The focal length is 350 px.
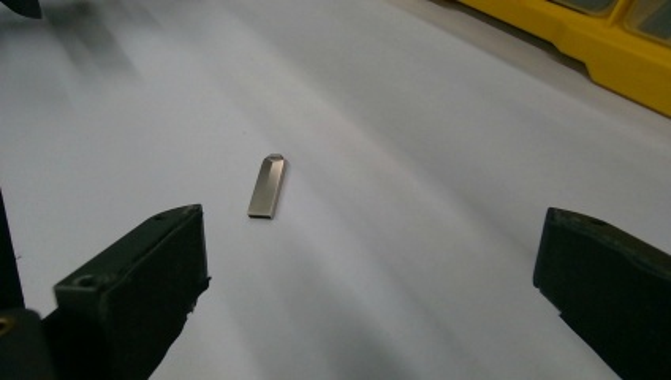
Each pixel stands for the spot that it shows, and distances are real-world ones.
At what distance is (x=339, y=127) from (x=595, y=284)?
0.490 feet

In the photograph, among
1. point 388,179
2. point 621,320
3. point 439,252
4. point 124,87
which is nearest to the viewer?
point 621,320

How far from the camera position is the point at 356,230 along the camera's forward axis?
161mm

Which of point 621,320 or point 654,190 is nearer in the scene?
point 621,320

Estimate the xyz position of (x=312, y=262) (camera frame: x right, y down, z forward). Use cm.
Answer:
(-1.0, 3.2, 15.4)

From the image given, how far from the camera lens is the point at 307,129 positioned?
0.664 ft

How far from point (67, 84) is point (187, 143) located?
0.440 feet

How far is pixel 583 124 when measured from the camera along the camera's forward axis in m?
0.183

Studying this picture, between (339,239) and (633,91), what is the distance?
177mm

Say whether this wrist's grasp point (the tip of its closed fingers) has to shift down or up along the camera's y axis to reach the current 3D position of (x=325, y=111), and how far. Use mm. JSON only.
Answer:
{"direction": "up", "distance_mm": 54}

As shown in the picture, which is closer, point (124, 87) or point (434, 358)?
point (434, 358)

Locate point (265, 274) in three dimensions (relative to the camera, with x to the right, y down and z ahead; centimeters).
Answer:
(-3.1, 3.8, 15.3)

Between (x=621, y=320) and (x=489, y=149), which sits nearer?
(x=621, y=320)

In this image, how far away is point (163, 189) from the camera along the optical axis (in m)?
0.188

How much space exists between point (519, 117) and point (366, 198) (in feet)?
0.327

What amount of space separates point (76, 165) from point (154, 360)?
0.192 m

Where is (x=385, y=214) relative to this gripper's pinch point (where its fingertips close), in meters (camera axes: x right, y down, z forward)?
(0.015, 0.005, 0.052)

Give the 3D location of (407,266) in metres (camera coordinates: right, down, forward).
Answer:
(0.031, 0.033, 0.148)

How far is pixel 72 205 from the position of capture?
189 mm

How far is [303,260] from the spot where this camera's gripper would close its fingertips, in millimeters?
55

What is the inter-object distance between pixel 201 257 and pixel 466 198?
0.414ft

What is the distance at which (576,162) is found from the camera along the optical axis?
0.170m

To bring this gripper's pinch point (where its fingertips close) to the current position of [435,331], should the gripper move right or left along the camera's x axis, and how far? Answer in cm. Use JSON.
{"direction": "right", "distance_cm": 3.0}

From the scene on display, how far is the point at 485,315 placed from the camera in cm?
13.3

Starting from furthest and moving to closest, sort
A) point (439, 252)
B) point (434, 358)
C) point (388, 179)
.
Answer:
point (388, 179) → point (439, 252) → point (434, 358)

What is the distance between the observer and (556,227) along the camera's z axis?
81 mm

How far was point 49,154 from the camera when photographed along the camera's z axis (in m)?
0.215
